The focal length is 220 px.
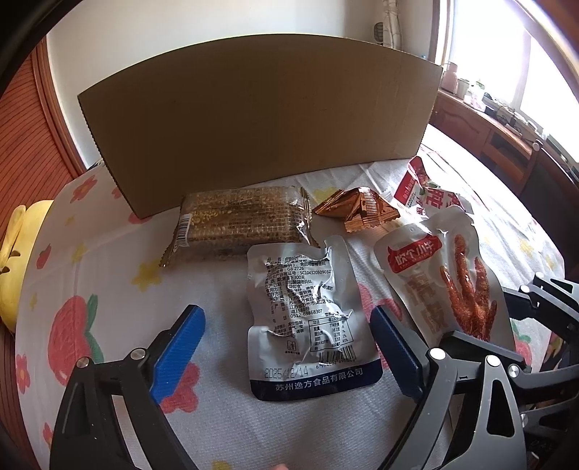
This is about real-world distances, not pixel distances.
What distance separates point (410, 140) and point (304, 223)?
16.4cm

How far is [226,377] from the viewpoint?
9.8cm

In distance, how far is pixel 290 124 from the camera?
14.3cm

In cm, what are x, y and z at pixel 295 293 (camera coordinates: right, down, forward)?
(0.4, 2.4, 11.0)

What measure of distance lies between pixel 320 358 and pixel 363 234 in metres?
0.091

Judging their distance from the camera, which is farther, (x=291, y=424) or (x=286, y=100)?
(x=286, y=100)

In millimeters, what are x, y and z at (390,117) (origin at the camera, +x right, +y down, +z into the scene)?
(92, -115, 161)

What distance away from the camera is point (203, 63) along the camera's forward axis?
0.087 metres

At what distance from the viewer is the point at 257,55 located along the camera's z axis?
93 millimetres

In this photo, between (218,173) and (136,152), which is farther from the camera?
(218,173)

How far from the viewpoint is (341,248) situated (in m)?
0.133

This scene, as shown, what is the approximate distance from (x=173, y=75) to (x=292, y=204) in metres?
0.114

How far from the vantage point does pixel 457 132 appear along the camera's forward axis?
0.858 metres

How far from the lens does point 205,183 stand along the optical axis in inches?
6.27

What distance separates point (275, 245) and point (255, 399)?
87 millimetres

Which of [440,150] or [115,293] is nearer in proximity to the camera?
[115,293]

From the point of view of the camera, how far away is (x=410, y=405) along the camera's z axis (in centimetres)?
8.4

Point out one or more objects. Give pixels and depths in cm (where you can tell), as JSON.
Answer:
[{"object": "crumpled silver packet", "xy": [304, 307], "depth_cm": 10.6}, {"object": "brown cracker pack", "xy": [242, 221], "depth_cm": 13.6}, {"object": "tall cardboard box", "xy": [261, 119], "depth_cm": 13.3}, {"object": "flowered tablecloth", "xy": [91, 289]}]
